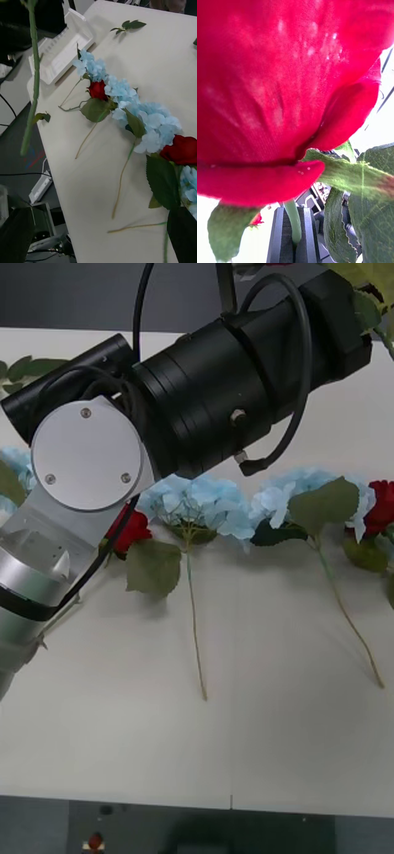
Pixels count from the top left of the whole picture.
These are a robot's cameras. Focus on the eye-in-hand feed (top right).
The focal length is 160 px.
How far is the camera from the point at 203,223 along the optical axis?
1.532 ft

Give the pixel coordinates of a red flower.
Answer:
(279, 82)
